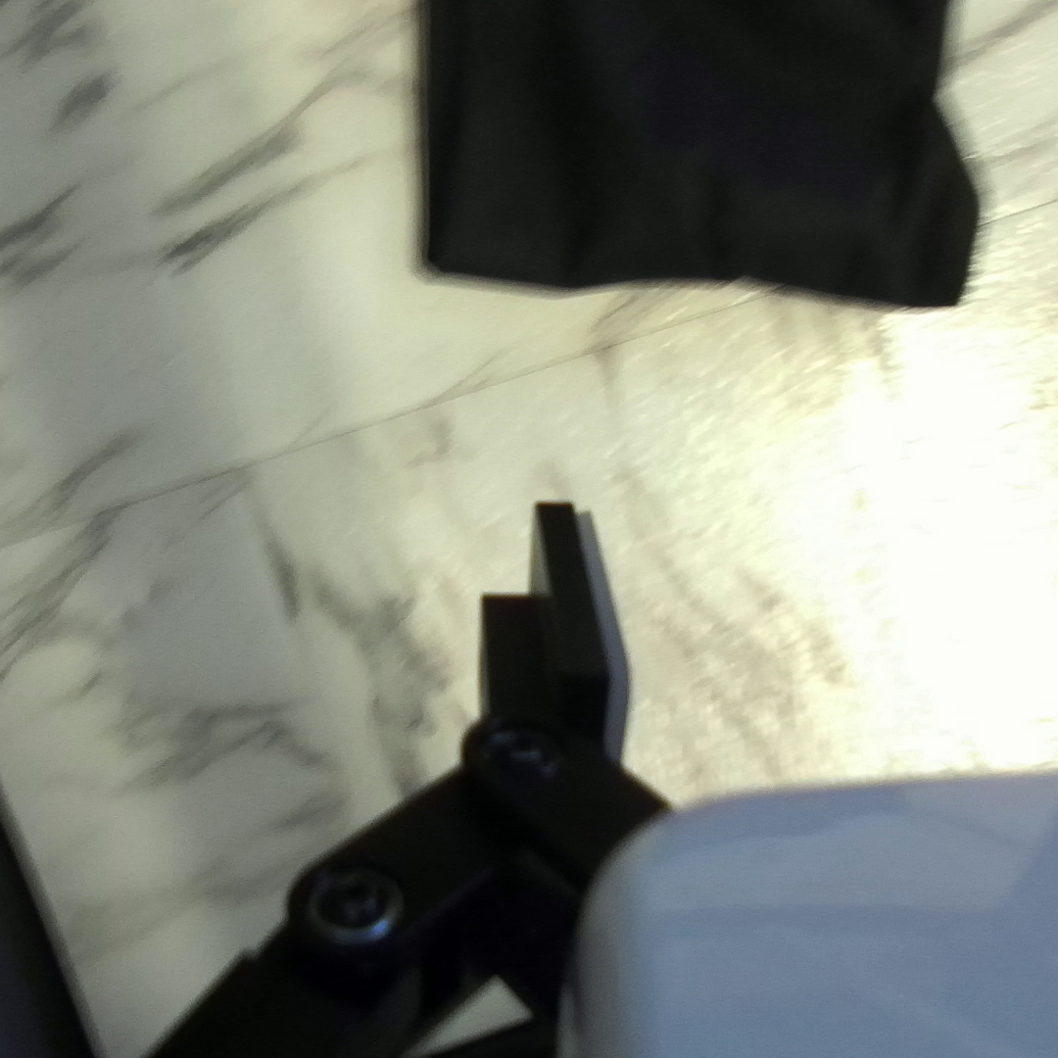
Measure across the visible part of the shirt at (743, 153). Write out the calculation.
Physical span ≈ 22.7 cm
Endpoints: (423, 153), (959, 153)
Span in the image = 959 - 423 = 536 px
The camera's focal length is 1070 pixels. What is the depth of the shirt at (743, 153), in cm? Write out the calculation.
Distance = focal length · physical span / span in the image = 1070 · 22.7 / 536 = 45.3 cm
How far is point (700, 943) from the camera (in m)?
0.072
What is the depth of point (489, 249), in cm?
47.3
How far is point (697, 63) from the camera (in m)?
0.457
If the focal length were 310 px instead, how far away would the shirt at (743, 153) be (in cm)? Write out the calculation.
Distance = focal length · physical span / span in the image = 310 · 22.7 / 536 = 13.1 cm
